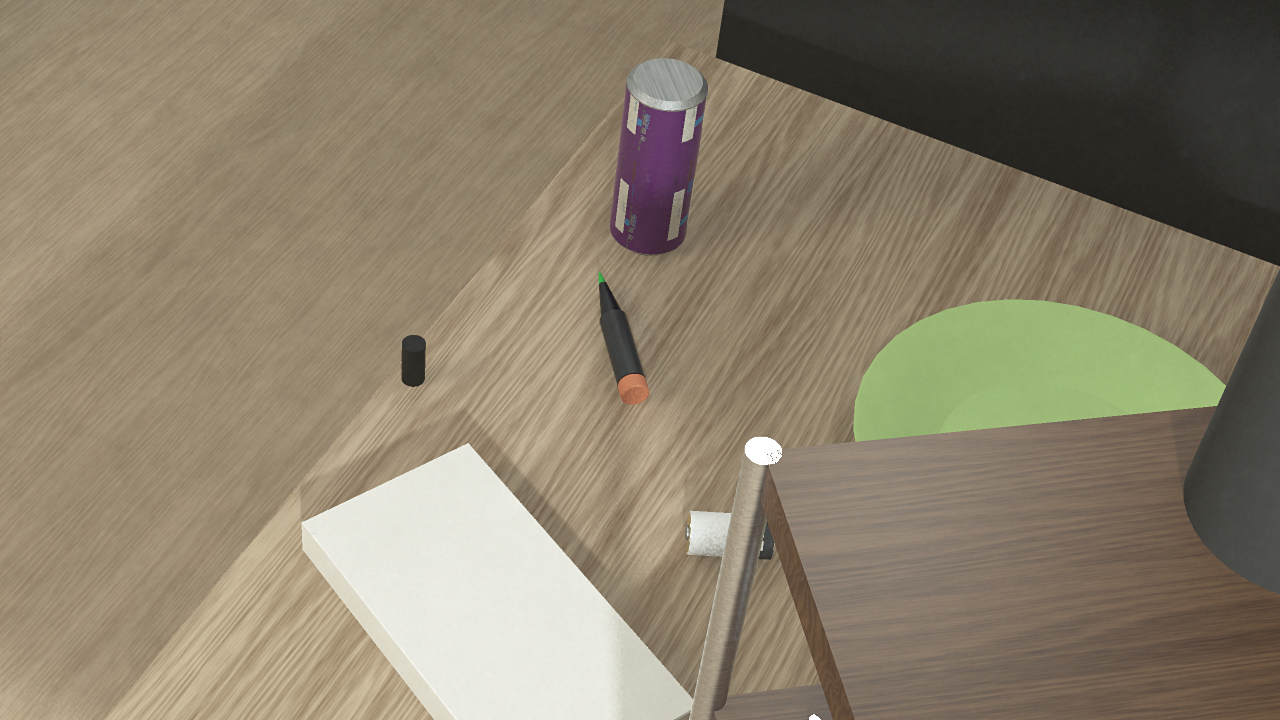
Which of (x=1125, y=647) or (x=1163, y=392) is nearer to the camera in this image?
(x=1125, y=647)

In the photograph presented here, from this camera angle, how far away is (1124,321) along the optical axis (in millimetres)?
1300

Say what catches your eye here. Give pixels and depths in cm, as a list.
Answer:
- marker [621, 348]: 124.6 cm
- can [657, 155]: 126.7 cm

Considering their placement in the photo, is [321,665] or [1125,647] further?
[321,665]

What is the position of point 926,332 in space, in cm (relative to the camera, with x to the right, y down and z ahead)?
(18.8, -1.8, 127.8)

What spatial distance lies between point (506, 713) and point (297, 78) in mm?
1520

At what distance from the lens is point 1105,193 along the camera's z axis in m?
1.604

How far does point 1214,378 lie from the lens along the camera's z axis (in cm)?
127.0

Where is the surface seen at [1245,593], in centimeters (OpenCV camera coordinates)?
(18.9, 7.3, 60.8)

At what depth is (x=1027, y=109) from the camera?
158.6 cm

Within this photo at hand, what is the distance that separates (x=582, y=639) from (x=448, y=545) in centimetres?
9.8

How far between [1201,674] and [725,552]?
163mm

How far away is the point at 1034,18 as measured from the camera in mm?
1530

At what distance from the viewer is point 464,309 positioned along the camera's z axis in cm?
128.2

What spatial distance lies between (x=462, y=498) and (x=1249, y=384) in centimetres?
62.6

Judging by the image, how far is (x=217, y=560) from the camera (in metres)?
1.887

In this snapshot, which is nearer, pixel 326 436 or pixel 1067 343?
pixel 1067 343

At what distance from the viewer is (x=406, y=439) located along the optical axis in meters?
1.198
